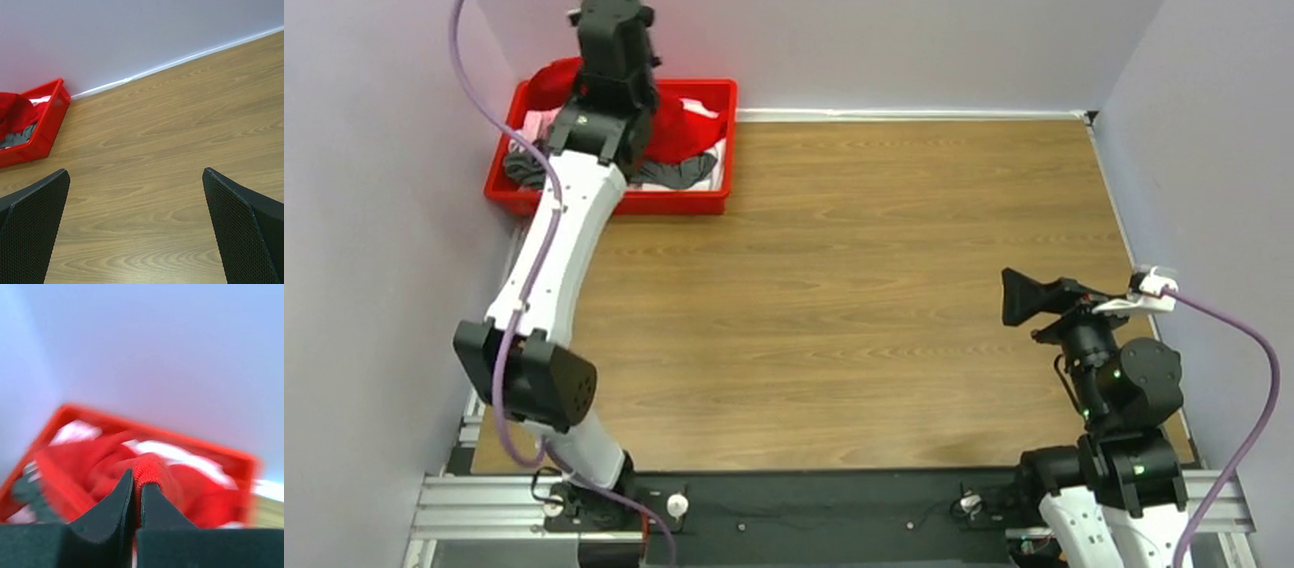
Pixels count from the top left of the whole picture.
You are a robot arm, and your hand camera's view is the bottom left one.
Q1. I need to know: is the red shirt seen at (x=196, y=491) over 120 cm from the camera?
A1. No

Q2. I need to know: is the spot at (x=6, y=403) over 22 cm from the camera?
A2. Yes

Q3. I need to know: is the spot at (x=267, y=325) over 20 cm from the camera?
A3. Yes

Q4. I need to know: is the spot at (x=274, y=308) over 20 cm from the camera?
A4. Yes

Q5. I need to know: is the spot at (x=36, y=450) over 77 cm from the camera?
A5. No

